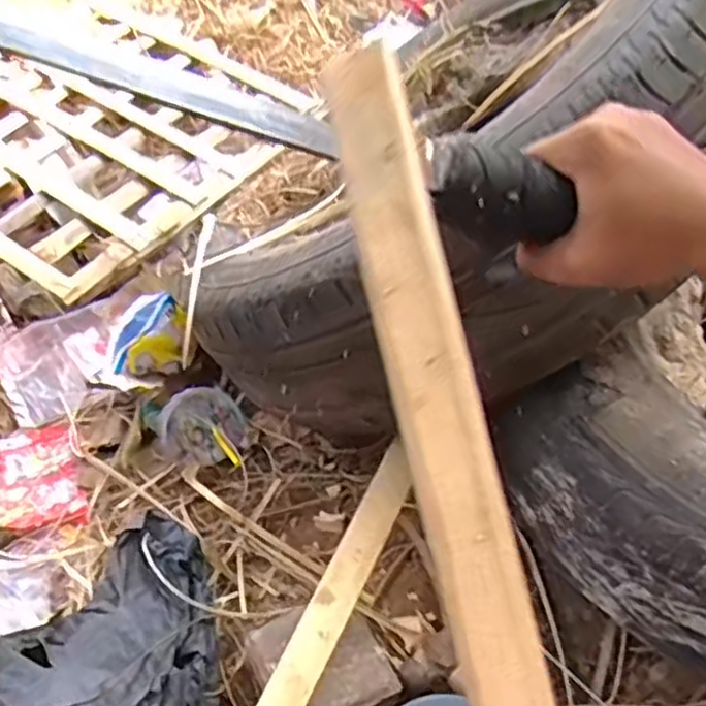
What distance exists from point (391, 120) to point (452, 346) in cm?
9.3

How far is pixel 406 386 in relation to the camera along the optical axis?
279 millimetres

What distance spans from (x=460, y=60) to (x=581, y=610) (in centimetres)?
58.4

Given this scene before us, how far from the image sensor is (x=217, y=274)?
2.318ft

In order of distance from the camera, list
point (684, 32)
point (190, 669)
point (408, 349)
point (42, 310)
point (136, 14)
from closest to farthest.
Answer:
point (408, 349) < point (684, 32) < point (190, 669) < point (42, 310) < point (136, 14)

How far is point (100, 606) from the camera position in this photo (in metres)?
0.654

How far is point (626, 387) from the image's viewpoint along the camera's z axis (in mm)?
593

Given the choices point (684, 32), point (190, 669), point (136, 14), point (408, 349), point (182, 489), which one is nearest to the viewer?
point (408, 349)

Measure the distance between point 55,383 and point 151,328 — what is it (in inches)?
6.25

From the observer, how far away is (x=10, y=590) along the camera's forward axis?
2.207 ft

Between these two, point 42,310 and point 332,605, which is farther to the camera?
point 42,310

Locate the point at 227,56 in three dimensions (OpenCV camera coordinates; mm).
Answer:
(-215, -499, 1281)

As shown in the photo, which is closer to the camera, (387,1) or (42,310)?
(42,310)

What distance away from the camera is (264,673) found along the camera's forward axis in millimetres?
580

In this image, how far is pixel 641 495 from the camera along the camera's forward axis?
0.539 m

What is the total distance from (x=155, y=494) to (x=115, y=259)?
0.316m

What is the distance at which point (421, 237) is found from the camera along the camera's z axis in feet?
0.949

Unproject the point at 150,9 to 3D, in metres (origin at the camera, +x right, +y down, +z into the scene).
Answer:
(-0.370, -0.619, 1.366)

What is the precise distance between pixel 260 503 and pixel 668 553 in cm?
39.9

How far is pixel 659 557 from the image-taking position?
1.748 ft

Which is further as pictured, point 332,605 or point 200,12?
point 200,12

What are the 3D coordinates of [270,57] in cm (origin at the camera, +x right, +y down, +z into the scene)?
(-14.3, -50.3, 130.1)

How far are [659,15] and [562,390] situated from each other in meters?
0.269
